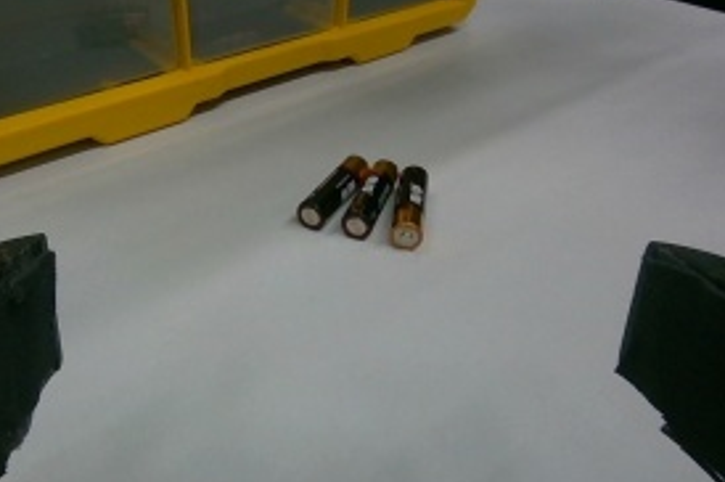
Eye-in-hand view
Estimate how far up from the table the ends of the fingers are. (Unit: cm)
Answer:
8.3
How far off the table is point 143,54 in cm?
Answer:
3.9
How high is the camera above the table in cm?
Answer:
16.1
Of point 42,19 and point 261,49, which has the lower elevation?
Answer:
point 261,49
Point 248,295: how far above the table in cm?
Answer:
0.0
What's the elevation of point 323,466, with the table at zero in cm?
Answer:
0.0
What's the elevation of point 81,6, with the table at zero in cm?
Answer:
7.0
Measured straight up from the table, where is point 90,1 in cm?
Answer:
7.1
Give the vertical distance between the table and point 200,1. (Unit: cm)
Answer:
6.1
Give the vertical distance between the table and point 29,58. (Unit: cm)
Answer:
5.1
